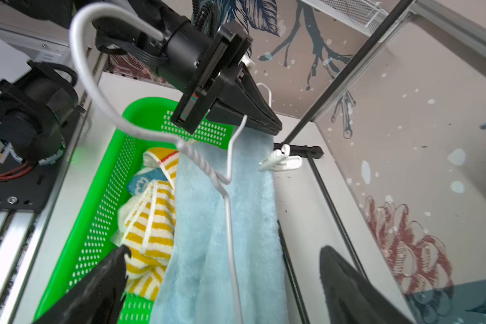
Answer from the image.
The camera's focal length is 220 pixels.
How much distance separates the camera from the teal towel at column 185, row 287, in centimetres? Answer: 26.4 centimeters
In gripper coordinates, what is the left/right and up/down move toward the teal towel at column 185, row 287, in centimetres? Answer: 4.8 centimeters left, 18.6 centimeters down
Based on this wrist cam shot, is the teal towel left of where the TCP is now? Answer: yes
